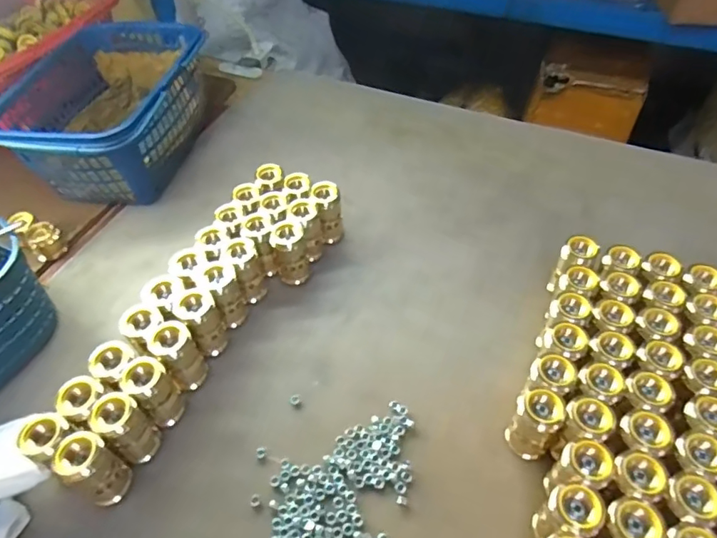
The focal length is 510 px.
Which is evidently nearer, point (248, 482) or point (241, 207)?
point (248, 482)

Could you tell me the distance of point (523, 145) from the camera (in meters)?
0.593

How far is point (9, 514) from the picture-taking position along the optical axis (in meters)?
0.367

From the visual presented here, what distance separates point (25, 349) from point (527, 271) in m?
0.464

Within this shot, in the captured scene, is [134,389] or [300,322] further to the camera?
[300,322]

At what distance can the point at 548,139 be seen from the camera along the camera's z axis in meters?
0.599

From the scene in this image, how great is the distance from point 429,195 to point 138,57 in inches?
16.52

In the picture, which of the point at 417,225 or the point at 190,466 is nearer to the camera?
the point at 190,466

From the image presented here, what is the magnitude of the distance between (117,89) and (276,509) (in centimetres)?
57.7

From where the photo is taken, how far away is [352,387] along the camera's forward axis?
0.434 metres

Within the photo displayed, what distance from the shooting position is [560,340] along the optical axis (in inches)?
15.45

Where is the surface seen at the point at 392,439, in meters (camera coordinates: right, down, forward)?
(0.026, 0.134, 0.397)

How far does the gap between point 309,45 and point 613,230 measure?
2.562 ft

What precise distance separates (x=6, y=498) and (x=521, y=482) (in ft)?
1.227

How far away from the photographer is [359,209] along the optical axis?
565mm

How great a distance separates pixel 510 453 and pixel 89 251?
0.464 meters

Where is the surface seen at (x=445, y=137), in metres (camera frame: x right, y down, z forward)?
(0.107, -0.161, 0.618)

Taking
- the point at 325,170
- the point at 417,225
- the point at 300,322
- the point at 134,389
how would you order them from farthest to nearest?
the point at 325,170
the point at 417,225
the point at 300,322
the point at 134,389

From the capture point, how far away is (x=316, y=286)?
51.1 centimetres

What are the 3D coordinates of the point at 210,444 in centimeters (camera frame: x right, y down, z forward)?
(-11.8, 14.0, 40.5)

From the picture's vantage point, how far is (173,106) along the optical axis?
0.573 meters

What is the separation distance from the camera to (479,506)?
368mm

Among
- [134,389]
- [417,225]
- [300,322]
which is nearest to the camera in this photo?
[134,389]
